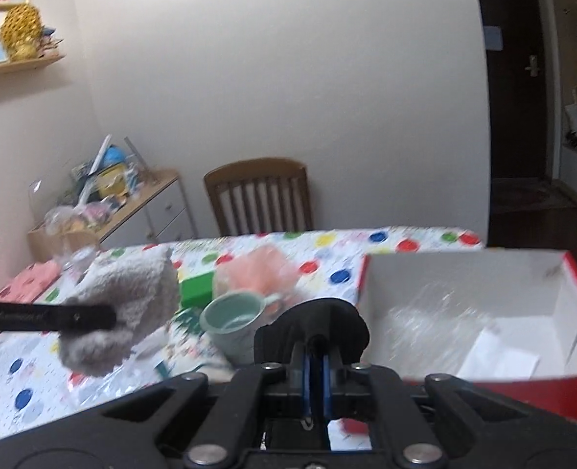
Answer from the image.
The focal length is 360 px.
closest between the surface at 574,3 and the surface at 374,38: The surface at 374,38.
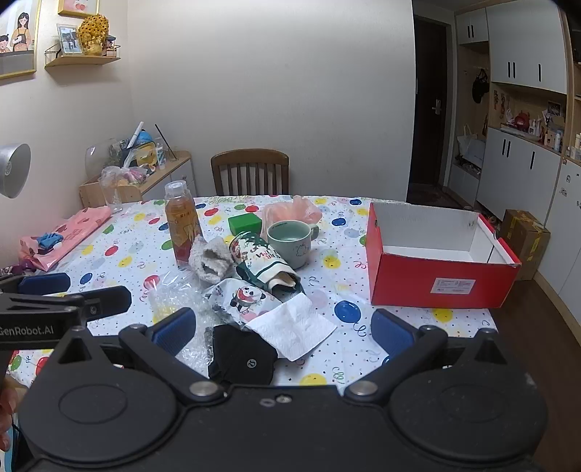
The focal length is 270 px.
closest between the surface at 312,353 and the surface at 97,203: The surface at 312,353.
